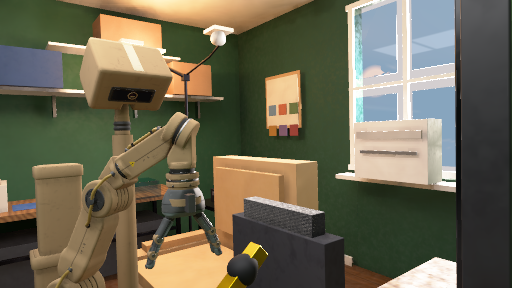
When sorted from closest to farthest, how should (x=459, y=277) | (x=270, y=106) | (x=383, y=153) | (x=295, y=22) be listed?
1. (x=459, y=277)
2. (x=383, y=153)
3. (x=295, y=22)
4. (x=270, y=106)

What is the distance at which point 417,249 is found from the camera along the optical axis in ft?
9.218

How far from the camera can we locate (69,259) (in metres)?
0.670

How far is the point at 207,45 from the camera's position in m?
4.503

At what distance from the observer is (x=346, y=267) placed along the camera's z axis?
129.15 inches

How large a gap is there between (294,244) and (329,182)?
2.593m

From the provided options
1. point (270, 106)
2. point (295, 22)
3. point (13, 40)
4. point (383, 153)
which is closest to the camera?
point (383, 153)

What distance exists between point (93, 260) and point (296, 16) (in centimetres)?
368.6

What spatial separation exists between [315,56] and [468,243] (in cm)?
354.3

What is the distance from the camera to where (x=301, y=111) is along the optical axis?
3.761 meters

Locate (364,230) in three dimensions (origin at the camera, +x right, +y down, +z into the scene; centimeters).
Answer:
(105.3, 84.0, 322.1)

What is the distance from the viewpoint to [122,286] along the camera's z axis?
864mm

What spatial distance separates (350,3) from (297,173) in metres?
2.215

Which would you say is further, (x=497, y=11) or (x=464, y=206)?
(x=464, y=206)

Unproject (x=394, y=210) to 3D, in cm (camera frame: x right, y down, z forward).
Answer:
(123.6, 59.4, 296.2)

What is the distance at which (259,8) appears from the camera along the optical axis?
12.507ft

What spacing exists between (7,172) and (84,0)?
189.2cm

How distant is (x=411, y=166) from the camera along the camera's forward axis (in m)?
2.452

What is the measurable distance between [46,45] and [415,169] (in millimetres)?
3643

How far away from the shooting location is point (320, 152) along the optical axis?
3.631m

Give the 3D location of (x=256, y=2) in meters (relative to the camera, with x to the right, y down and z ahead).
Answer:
(0.005, -1.550, 3.635)

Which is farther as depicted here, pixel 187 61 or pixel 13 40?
pixel 187 61
